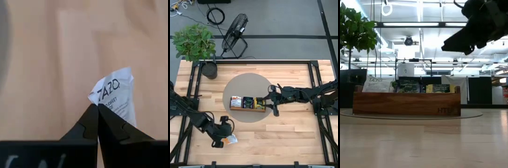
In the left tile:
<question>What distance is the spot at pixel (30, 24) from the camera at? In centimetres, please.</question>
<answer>From where the picture was taken, the spot at pixel (30, 24) is about 18.3cm away.</answer>
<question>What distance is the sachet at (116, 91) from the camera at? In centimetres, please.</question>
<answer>From where the picture was taken, the sachet at (116, 91) is about 11.5cm away.</answer>
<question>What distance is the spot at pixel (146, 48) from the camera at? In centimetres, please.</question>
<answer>From where the picture was taken, the spot at pixel (146, 48) is about 19.0cm away.</answer>
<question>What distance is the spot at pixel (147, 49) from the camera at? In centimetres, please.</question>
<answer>From where the picture was taken, the spot at pixel (147, 49) is about 19.0cm away.</answer>
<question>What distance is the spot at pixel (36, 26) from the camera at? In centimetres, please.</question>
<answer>From where the picture was taken, the spot at pixel (36, 26) is about 18.4cm away.</answer>
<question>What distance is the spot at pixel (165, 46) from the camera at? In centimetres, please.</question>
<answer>From where the picture was taken, the spot at pixel (165, 46) is about 19.3cm away.</answer>
